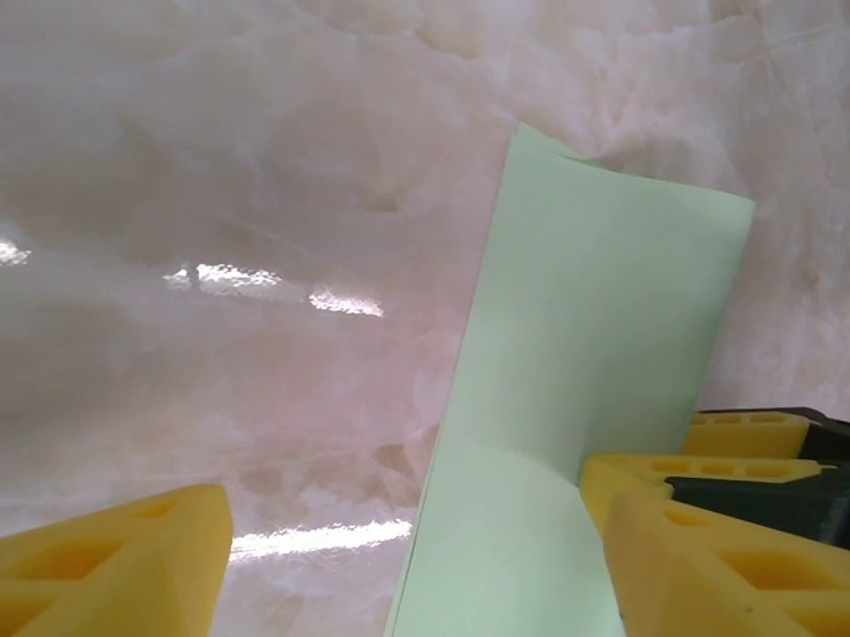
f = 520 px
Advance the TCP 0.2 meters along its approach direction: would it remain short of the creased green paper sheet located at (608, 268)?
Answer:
No.
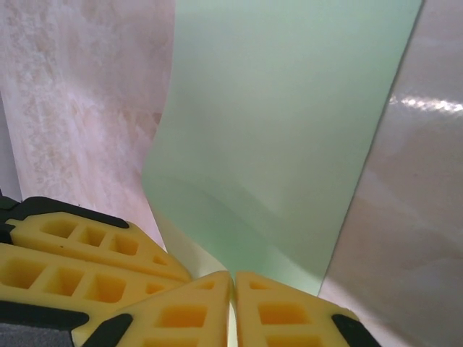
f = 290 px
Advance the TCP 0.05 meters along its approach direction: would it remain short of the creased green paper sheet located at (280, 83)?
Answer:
No.
